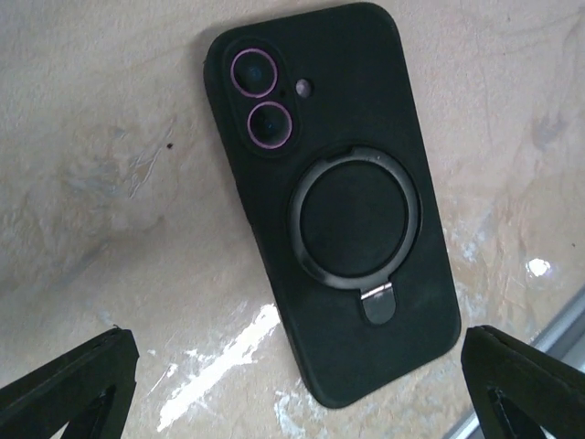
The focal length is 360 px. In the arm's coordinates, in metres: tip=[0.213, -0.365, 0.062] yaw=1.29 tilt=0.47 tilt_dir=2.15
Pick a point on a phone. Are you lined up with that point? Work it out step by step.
Phone: at (309, 93)
Where the gripper would land: (259, 294)
Error right in the image ~ 0.016 m
Error up in the image ~ 0.075 m
Image right, in the arm's axes = (cos(yaw), sin(yaw)) = (cos(1.29), sin(1.29)) = (0.277, 0.961)
Image up, in the arm's axes = (-sin(yaw), cos(yaw)) = (-0.961, 0.277)
Move = error right * image right + error up * image up = 0.016 * (0.277, 0.961) + 0.075 * (-0.961, 0.277) = (-0.068, 0.036) m
Target = tip + move = (0.213, -0.365) + (-0.068, 0.036) = (0.145, -0.329) m
Distance to move = sqrt((-0.068)**2 + 0.036**2) = 0.077 m
Lined up (within 0.02 m)? 0.077 >= 0.02, so no
